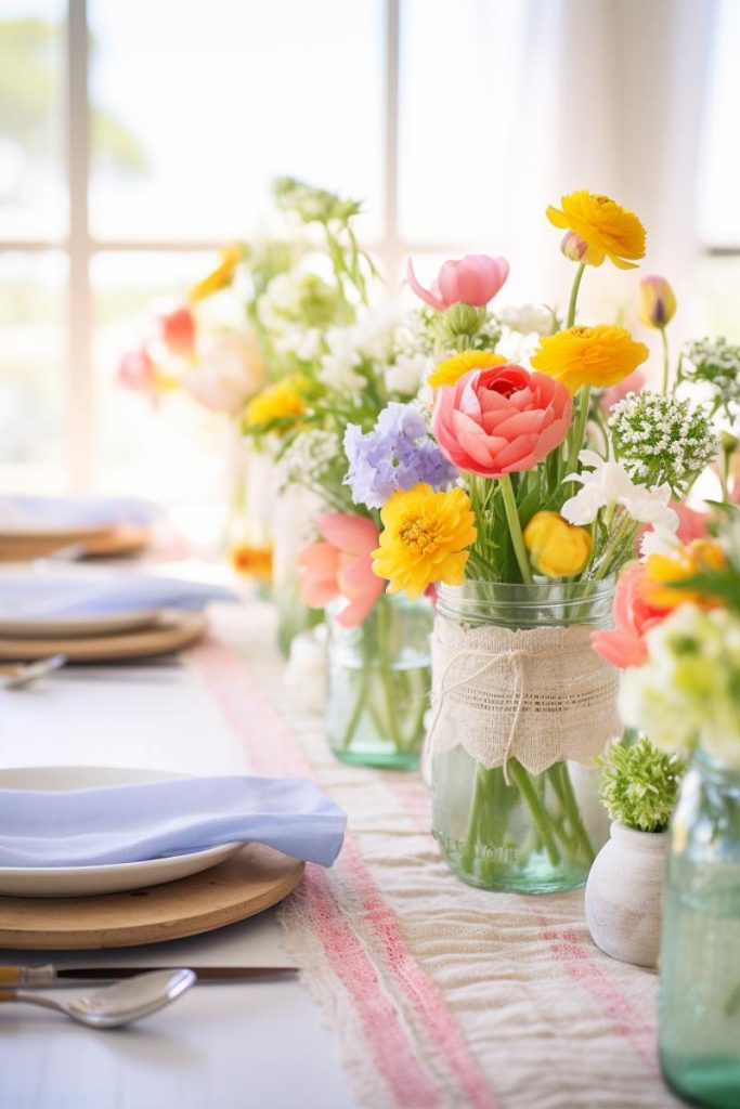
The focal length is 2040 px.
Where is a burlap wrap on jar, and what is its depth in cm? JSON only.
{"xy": [520, 695], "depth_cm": 110.2}
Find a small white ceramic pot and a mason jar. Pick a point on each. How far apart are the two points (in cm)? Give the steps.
Small white ceramic pot: at (628, 895), depth ≈ 102.3 cm
Mason jar: at (534, 689), depth ≈ 110.4 cm
Gap in the image plane ≈ 10.6 cm
Depth gap = 110.4 − 102.3 = 8.1 cm
Total distance = √(gap in the image plane² + depth gap²) = √(10.6² + 8.1²) = 13.3 cm
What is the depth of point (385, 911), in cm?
110.1
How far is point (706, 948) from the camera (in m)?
0.889
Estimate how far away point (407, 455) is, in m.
1.092
